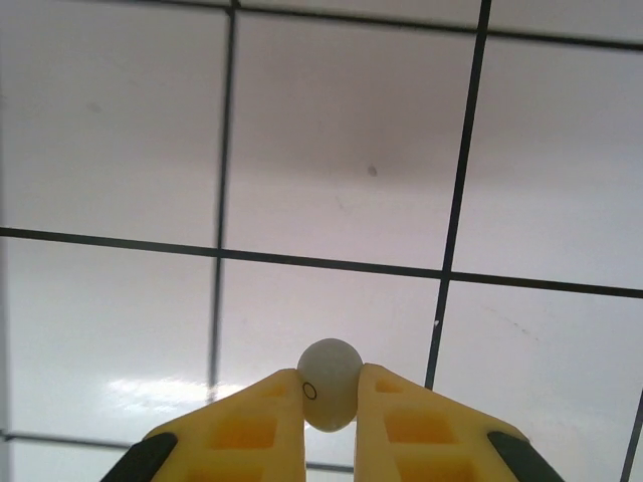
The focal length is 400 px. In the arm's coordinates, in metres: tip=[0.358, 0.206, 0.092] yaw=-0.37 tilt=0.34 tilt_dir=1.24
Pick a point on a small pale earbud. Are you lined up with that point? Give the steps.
Small pale earbud: at (331, 393)
Where the gripper would land: (329, 391)
Gap right in the image ≈ -0.001 m
Gap up in the image ≈ 0.004 m
Image right, in the arm's axes = (cos(yaw), sin(yaw)) = (cos(-0.37), sin(-0.37)) = (0.932, -0.362)
Image up, in the arm's axes = (-sin(yaw), cos(yaw)) = (0.362, 0.932)
Move = gap right × image right + gap up × image up = -0.001 × (0.932, -0.362) + 0.004 × (0.362, 0.932) = (0.001, 0.004) m
New position = tip + move = (0.358, 0.206) + (0.001, 0.004) = (0.359, 0.210) m
Distance to move = √(0.001² + 0.004²) = 0.004 m
Lined up (within 0.02 m)? 0.004 < 0.02, so yes
